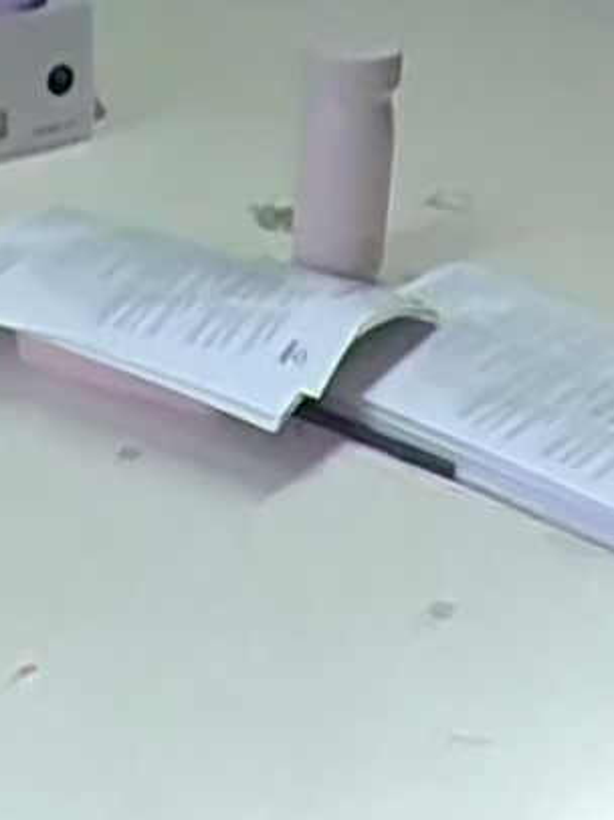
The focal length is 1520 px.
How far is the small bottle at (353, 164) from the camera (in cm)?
106.1
